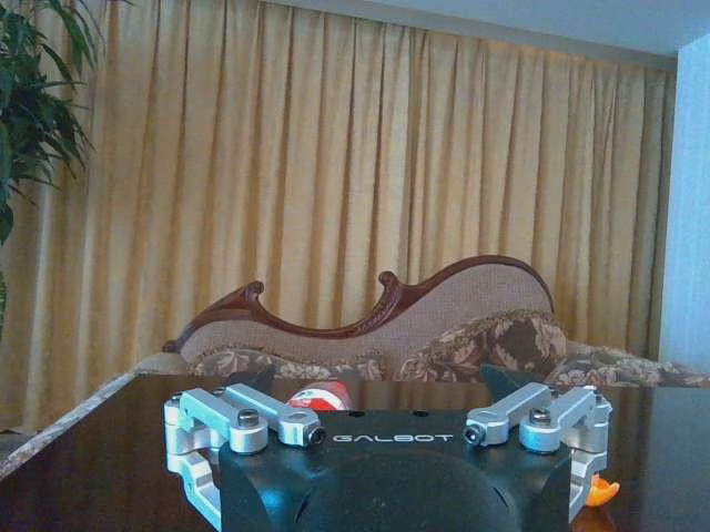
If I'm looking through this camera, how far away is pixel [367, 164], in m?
roughly 2.374 metres
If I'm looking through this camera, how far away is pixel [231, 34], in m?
roughly 2.266 metres
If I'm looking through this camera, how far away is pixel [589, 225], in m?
roughly 2.633 metres
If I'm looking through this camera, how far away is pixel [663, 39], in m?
roughly 2.227 metres
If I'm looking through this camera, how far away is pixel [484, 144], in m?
roughly 2.549 metres
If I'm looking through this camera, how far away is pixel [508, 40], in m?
roughly 2.510 metres
